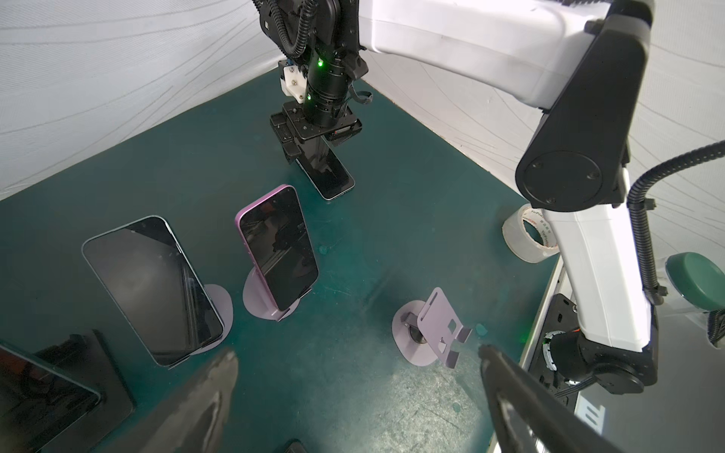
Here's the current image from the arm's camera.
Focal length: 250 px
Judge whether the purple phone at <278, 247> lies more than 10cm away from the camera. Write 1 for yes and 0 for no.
1
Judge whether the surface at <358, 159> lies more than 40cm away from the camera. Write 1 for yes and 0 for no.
1
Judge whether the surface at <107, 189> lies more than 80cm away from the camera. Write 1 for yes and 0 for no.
0
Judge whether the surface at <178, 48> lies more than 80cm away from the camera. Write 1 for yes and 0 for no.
0
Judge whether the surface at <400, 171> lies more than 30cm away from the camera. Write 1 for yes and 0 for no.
1
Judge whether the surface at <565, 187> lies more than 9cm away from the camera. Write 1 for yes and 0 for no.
1
